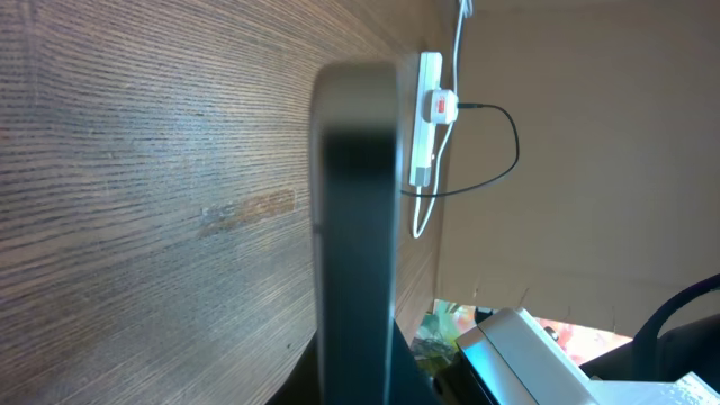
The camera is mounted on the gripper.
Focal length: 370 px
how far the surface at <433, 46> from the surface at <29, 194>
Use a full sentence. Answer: Between the surface at <433, 46> and the surface at <29, 194>, the distance is 0.604 m.
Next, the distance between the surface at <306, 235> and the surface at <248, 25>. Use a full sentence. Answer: The surface at <248, 25> lies at a distance from the surface at <306, 235> of about 0.154 m.
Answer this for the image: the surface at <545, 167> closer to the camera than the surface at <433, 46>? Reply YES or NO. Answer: NO
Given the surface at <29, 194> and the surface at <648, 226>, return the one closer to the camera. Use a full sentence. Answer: Comparing the surface at <29, 194> with the surface at <648, 226>, the nearer to the camera is the surface at <29, 194>.
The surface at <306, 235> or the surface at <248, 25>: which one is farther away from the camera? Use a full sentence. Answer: Out of the surface at <306, 235> and the surface at <248, 25>, the one further from the camera is the surface at <306, 235>.
